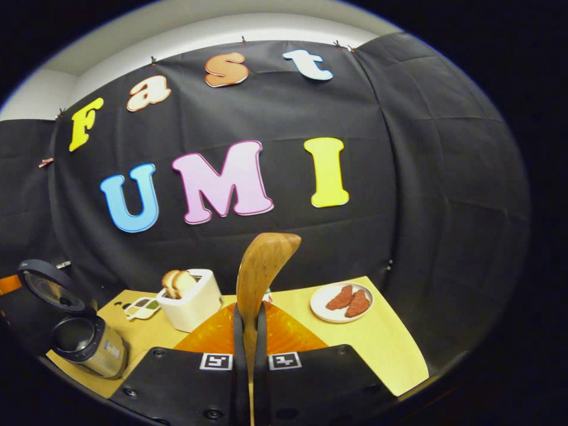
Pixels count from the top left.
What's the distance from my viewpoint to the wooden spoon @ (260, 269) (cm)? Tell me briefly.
The wooden spoon @ (260, 269) sits 10.6 centimeters from the camera.
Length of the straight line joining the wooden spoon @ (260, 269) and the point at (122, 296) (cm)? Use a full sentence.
The actual distance between the wooden spoon @ (260, 269) and the point at (122, 296) is close to 98.3 centimeters.
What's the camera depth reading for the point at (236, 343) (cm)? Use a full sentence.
In this image, the depth of the point at (236, 343) is roughly 7.5 centimeters.
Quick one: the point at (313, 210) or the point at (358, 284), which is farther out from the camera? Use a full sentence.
Of the point at (358, 284) and the point at (313, 210), the more remote from the camera is the point at (313, 210).
